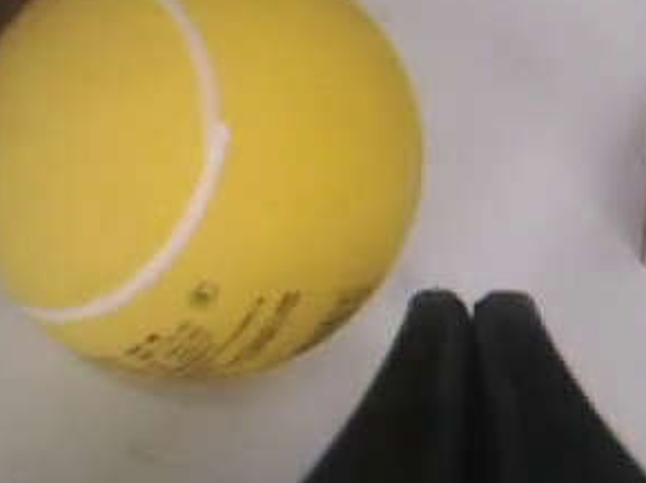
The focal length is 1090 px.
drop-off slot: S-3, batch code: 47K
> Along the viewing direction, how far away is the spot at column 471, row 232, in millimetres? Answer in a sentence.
The camera is 193 mm from the spot at column 471, row 232.
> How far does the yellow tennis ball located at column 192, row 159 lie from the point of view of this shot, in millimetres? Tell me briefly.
Roughly 118 mm from the viewpoint.
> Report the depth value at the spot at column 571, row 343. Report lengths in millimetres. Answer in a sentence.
It's about 182 mm away.
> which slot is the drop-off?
slot S-3
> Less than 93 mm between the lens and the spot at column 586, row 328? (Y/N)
N
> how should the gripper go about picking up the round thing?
open the fingers wide, center them over it and squeeze gently so it doesn't roll away.
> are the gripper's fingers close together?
yes, they're nearly touching
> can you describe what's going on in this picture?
a yellow ball with a curved white line and some dark printing sits on a pale, whitish surface. two black gripper fingers reach in from the bottom, held close together. a bit of something else just peeks in at the right edge.
